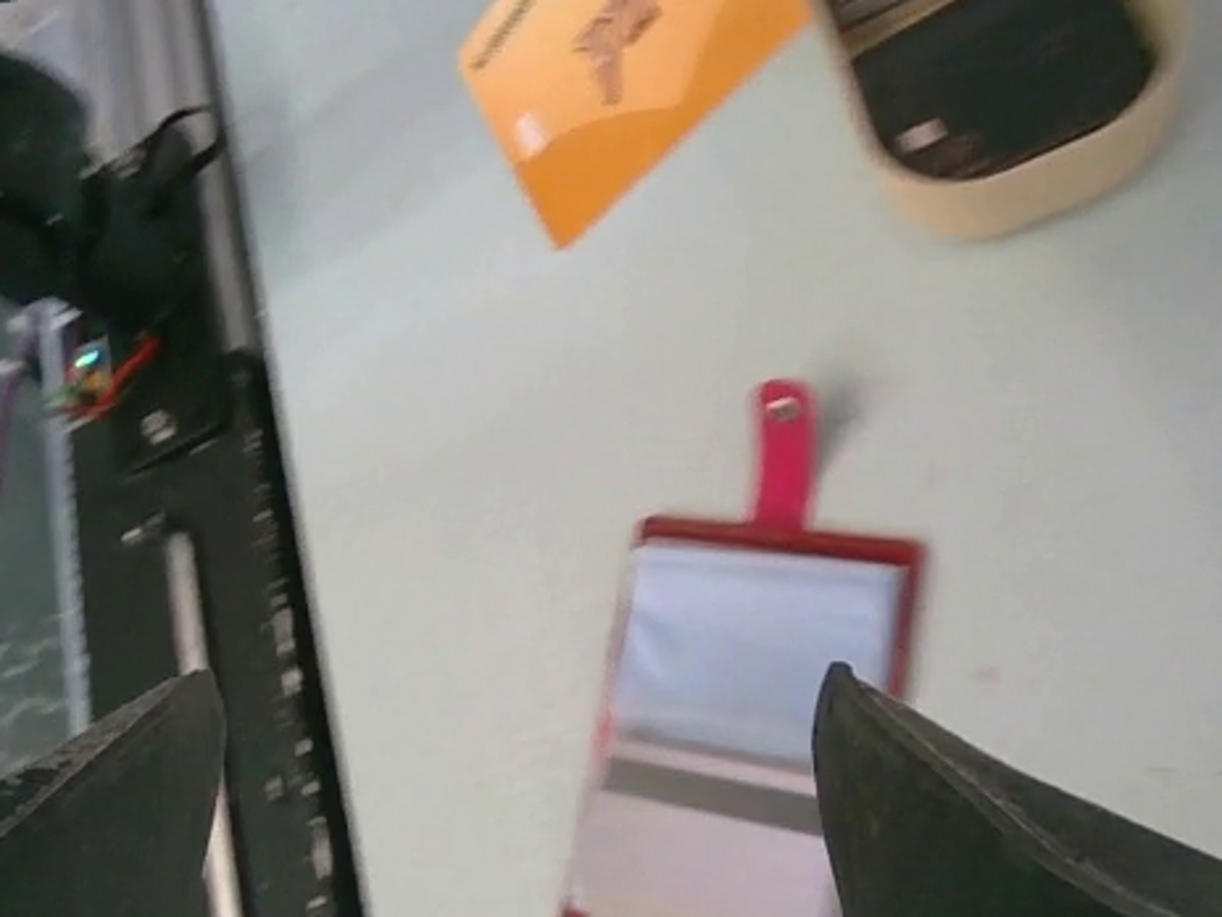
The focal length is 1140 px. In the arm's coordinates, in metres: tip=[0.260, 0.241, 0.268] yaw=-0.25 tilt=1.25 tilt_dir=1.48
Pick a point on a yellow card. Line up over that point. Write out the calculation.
Yellow card: at (620, 38)
Where the gripper would land: (863, 848)
Error right in the image ≈ 0.002 m
Error up in the image ≈ 0.144 m
Image right, in the arm's axes = (cos(yaw), sin(yaw)) = (cos(-0.25), sin(-0.25)) = (0.969, -0.247)
Image up, in the arm's axes = (-sin(yaw), cos(yaw)) = (0.247, 0.969)
Move = error right · image right + error up · image up = 0.002 · (0.969, -0.247) + 0.144 · (0.247, 0.969) = (0.038, 0.139) m
New position = tip + move = (0.260, 0.241) + (0.038, 0.139) = (0.298, 0.380) m
Distance to move = √(0.038² + 0.139²) = 0.144 m
Lined up before moving (within 0.02 m)? 0.144 ≥ 0.02, so no
